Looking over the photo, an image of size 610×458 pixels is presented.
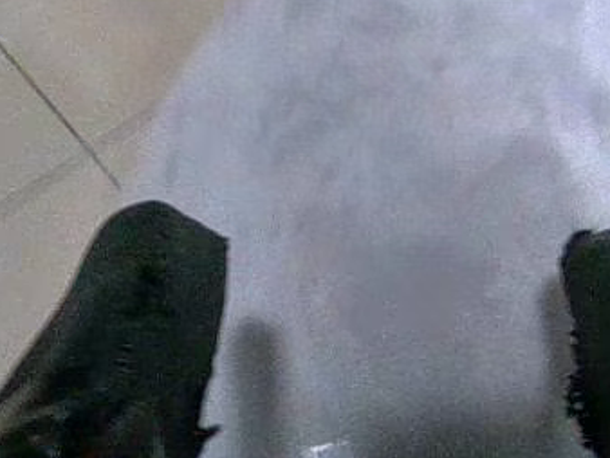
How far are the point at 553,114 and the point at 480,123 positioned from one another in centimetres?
1.3

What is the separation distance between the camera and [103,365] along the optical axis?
0.07 metres

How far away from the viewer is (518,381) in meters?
0.11

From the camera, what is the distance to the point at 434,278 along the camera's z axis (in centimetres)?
12.3

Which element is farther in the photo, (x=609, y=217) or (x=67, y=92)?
(x=67, y=92)

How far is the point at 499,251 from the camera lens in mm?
119

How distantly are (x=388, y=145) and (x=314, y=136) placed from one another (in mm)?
22

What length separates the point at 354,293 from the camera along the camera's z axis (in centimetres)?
13.2

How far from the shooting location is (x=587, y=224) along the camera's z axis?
0.12 m

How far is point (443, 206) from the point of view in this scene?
0.13m

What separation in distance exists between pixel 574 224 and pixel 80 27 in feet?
1.85

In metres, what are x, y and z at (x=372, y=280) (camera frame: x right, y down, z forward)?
(0.012, 0.009, 0.130)

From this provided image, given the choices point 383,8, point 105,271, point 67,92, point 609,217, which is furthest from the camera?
point 67,92

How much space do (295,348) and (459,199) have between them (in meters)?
0.04

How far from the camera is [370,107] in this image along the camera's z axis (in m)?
0.15

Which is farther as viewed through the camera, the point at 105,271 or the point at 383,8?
the point at 383,8

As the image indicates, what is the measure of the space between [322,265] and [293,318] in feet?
0.04

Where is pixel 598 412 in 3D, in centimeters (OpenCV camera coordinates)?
(3.5, 2.2, 8.8)

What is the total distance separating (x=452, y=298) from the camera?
0.12 m

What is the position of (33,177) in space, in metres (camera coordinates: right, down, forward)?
(-0.200, -0.039, 0.550)

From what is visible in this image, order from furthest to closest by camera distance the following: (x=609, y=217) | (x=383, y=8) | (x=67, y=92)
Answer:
(x=67, y=92) → (x=383, y=8) → (x=609, y=217)

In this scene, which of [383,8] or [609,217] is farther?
[383,8]

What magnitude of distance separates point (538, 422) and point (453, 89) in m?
0.07
